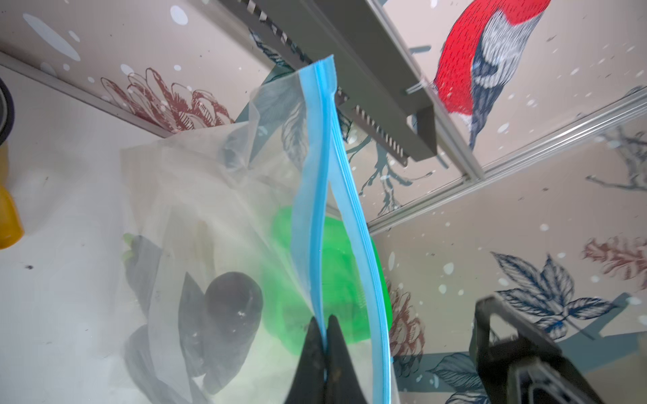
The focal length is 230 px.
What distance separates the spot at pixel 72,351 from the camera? approx. 27.0 cm
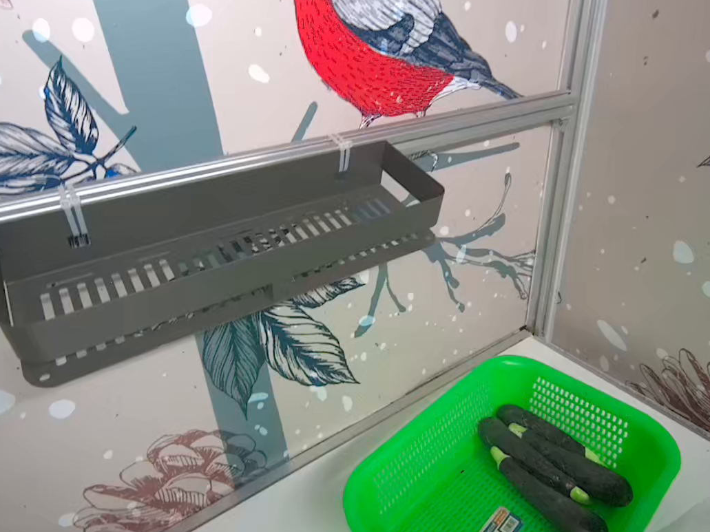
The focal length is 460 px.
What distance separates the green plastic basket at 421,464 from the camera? approx. 60.5 cm
